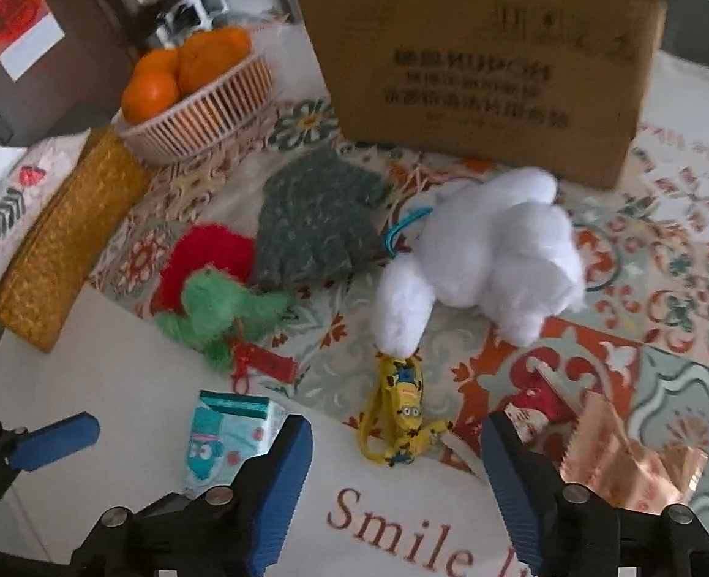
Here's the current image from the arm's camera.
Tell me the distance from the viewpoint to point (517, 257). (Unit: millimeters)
166 mm
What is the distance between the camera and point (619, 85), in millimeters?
156 mm
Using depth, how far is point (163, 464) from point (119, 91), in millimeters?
2058 mm
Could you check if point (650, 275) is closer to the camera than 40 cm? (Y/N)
Y
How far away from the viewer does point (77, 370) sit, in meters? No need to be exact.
0.30 m
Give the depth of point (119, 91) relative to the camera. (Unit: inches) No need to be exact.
59 in
